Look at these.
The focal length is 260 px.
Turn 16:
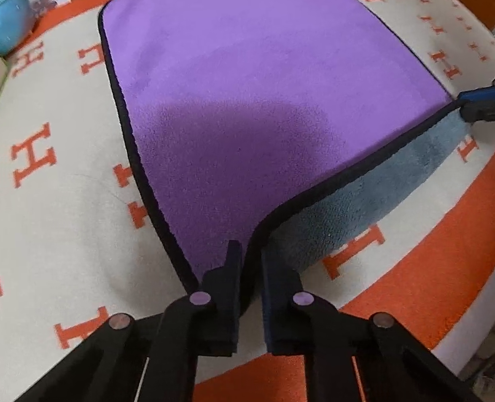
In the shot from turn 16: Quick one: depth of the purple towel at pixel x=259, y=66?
Measured from the camera, the purple towel at pixel x=259, y=66 is 17.8 centimetres away.
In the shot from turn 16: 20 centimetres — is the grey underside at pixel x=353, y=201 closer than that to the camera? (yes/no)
Yes
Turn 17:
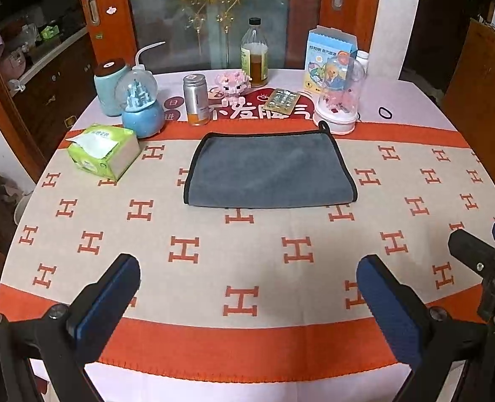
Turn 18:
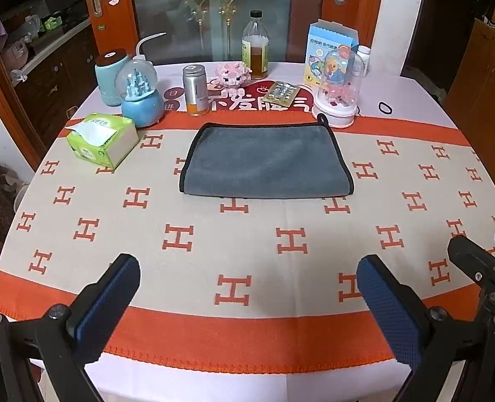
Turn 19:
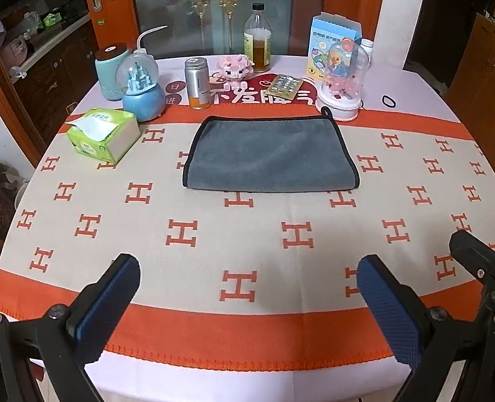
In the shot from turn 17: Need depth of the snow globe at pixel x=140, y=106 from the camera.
The snow globe at pixel x=140, y=106 appears at a camera distance of 50.4 centimetres.
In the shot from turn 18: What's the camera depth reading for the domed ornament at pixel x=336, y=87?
The distance from the camera to the domed ornament at pixel x=336, y=87 comes out to 49.2 centimetres.
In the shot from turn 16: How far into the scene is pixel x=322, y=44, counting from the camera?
From the lens, pixel x=322, y=44 is about 19.3 centimetres away.
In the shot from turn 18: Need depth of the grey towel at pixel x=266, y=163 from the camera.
The grey towel at pixel x=266, y=163 appears at a camera distance of 46.4 centimetres.
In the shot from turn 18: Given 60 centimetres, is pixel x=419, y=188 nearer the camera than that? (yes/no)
Yes
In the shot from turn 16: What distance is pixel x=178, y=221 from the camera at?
The photo places pixel x=178, y=221 at a depth of 14.1 centimetres.
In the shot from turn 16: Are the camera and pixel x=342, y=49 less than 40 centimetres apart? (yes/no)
Yes
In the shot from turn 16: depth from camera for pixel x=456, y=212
From the lens, pixel x=456, y=212 is about 16.1 centimetres away.
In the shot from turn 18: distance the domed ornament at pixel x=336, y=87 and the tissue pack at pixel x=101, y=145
The vector from the domed ornament at pixel x=336, y=87 to the tissue pack at pixel x=101, y=145 has a length of 48.8 centimetres.
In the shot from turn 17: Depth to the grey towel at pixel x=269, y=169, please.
The camera sees the grey towel at pixel x=269, y=169 at a depth of 47.0 centimetres.
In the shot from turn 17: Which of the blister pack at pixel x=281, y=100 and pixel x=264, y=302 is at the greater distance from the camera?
Ranking the blister pack at pixel x=281, y=100 and pixel x=264, y=302 by depth, the farther comes out as the blister pack at pixel x=281, y=100.
